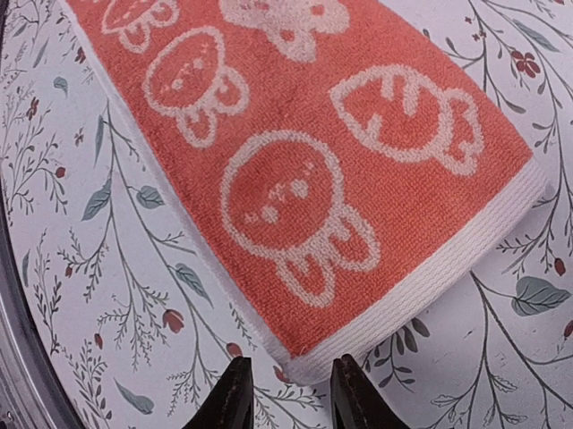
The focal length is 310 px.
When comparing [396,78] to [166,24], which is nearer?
[396,78]

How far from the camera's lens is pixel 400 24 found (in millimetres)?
106

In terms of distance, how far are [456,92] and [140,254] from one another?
0.152 metres

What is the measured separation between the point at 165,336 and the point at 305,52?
142mm

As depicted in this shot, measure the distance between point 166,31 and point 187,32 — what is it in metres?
0.015

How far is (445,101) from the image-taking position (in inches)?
3.81

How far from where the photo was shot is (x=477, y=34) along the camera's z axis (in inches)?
4.24

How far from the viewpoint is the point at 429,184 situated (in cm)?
9.8

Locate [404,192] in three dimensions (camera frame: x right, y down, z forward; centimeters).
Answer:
(4.0, -0.7, 10.1)

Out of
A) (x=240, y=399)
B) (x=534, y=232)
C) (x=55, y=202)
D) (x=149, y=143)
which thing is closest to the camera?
(x=240, y=399)

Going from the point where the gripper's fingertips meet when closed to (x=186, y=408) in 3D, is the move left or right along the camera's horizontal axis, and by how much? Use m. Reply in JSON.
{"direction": "left", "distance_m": 0.051}

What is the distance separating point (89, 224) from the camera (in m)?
0.142

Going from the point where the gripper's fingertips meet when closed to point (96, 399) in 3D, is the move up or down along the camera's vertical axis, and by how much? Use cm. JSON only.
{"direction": "down", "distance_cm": 6.0}

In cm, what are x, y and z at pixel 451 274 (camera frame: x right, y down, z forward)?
(5.6, 2.1, 9.4)

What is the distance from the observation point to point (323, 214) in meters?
0.108

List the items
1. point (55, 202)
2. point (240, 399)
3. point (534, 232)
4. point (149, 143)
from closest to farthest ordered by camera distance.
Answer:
point (240, 399)
point (534, 232)
point (149, 143)
point (55, 202)

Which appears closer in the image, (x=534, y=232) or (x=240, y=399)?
(x=240, y=399)

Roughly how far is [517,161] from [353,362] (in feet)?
0.296

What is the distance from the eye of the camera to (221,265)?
0.379ft

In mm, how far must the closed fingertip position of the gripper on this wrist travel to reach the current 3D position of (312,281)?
32

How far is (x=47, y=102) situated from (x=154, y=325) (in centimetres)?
17.8

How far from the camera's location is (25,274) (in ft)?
0.509

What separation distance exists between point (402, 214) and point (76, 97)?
0.653ft

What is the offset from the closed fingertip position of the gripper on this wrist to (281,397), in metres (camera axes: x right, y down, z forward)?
(-0.004, 0.026, 0.020)

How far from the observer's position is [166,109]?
0.128m

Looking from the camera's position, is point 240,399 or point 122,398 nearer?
point 240,399

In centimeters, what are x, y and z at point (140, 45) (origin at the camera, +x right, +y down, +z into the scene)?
(-8.1, -9.2, 13.6)
